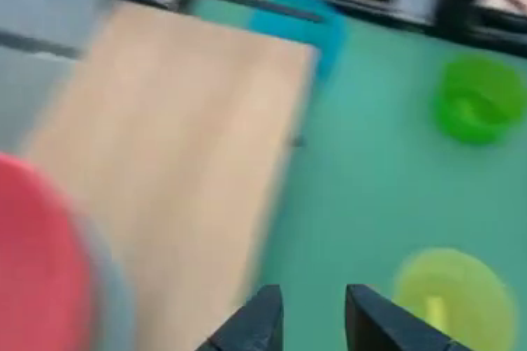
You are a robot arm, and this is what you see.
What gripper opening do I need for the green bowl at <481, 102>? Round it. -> roughly 11 centimetres
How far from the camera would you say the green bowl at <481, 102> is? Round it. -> Estimated at 60 centimetres.
